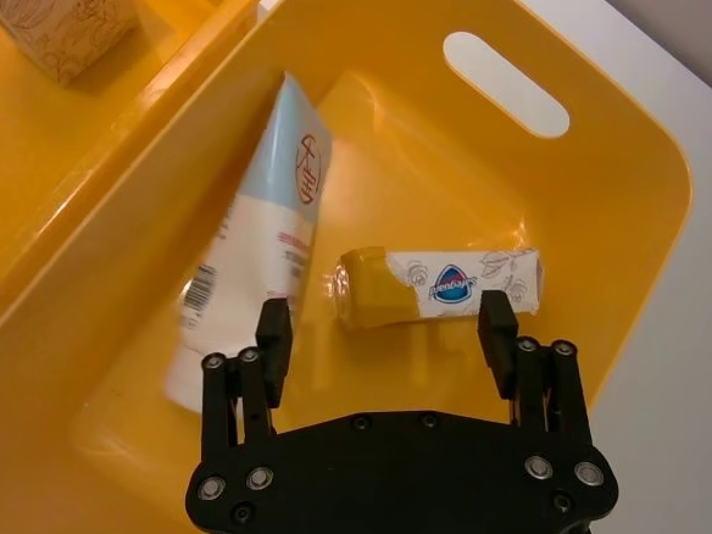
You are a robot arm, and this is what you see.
What's the depth of the spot at (x=81, y=376) in this frame?
0.226 m.
Is the beige carton seen at (x=444, y=285) at less than 0.1 m from the camera?
No.
I'd like to know the distance between the beige carton seen at (x=444, y=285) and the light-blue pouch seen at (x=265, y=234).
0.088 m.
Figure out the depth difference between the spot at (x=472, y=45) and the closer spot at (x=606, y=231)
0.062 m.
Say how far the spot at (x=413, y=500) is from the spot at (x=81, y=376).
0.187 m.
Can you see whether the spot at (x=413, y=500) or the light-blue pouch seen at (x=265, y=234) is farther from the camera?
The light-blue pouch seen at (x=265, y=234).
What's the depth of the spot at (x=337, y=238) in this frame?
0.282 m.
Tell me if the spot at (x=430, y=387) is beyond 0.5 m from the camera.
No.
